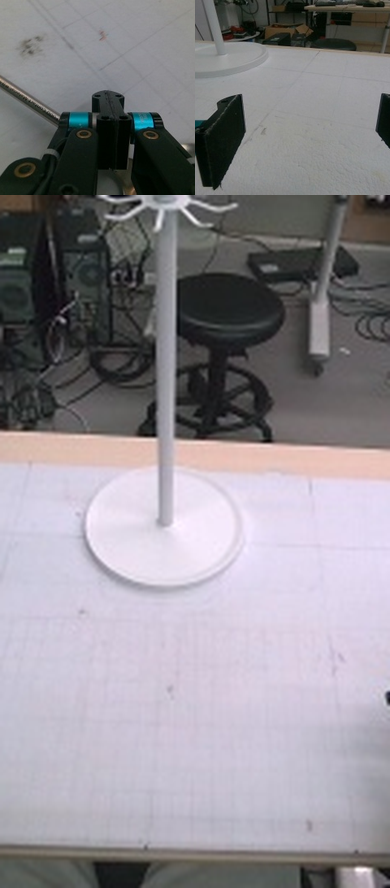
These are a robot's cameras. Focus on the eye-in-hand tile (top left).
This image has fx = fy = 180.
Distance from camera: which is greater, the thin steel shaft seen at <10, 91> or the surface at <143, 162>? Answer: As for the thin steel shaft seen at <10, 91> and the surface at <143, 162>, the farther away is the thin steel shaft seen at <10, 91>.
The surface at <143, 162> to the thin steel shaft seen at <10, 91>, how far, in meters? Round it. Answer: Taking depth into account, the surface at <143, 162> and the thin steel shaft seen at <10, 91> are 0.09 meters apart.
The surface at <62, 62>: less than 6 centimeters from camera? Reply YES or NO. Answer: NO
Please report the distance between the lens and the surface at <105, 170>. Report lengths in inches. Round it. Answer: The distance from the camera to the surface at <105, 170> is 3 inches.
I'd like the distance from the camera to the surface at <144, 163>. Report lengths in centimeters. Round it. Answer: The z-distance from the camera to the surface at <144, 163> is 6 centimeters.
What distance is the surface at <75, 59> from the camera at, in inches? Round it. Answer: In camera coordinates, the surface at <75, 59> has a depth of 5 inches.
